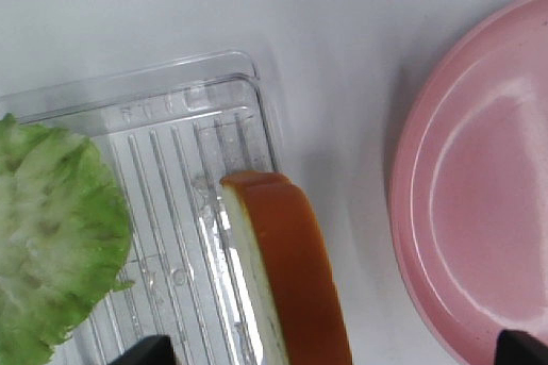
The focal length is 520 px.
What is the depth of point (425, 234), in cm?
27.4
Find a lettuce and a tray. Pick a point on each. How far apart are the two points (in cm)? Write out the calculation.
Lettuce: at (62, 215), depth ≈ 25.2 cm
Tray: at (178, 125), depth ≈ 27.0 cm
Gap in the image plane ≈ 6.8 cm
Depth gap = 27.0 − 25.2 = 1.8 cm
Total distance = √(gap in the image plane² + depth gap²) = √(6.8² + 1.8²) = 7.0 cm
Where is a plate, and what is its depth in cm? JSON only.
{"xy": [532, 204], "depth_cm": 28.2}
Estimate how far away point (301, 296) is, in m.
0.15
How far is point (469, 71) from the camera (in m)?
0.27
